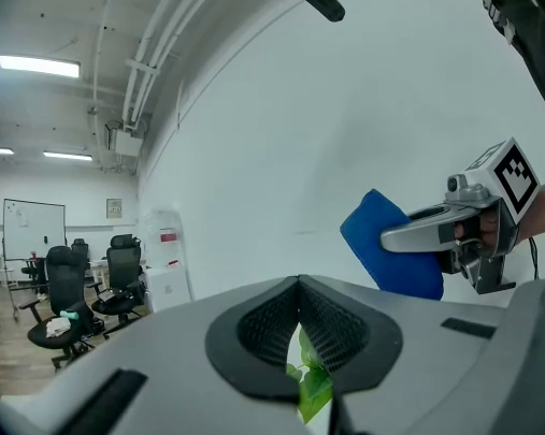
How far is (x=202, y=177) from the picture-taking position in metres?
0.948

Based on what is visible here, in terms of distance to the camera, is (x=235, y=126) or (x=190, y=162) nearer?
(x=235, y=126)

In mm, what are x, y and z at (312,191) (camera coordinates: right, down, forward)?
(115, -74, 455)

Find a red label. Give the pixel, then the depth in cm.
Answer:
(168, 237), 116.6 cm

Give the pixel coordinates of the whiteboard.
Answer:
(33, 228)

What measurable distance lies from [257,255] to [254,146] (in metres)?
0.433

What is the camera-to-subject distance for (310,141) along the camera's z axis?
45.0 cm

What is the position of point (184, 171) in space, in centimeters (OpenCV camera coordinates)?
(-69.4, -34.6, 117.4)

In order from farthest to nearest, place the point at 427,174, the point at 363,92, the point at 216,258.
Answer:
the point at 216,258
the point at 363,92
the point at 427,174

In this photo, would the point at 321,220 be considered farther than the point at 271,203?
No

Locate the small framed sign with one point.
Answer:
(113, 207)

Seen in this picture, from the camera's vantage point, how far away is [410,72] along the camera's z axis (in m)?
0.228

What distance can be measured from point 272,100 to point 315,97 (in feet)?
0.659

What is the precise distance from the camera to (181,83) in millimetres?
1465

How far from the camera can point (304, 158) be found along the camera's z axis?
1.529 ft

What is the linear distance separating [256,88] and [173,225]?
3.712 ft

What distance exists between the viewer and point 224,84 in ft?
2.625

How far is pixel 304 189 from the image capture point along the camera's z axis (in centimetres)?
47.2

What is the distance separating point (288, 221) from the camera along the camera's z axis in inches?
20.49

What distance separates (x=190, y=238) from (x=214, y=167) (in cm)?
56.0
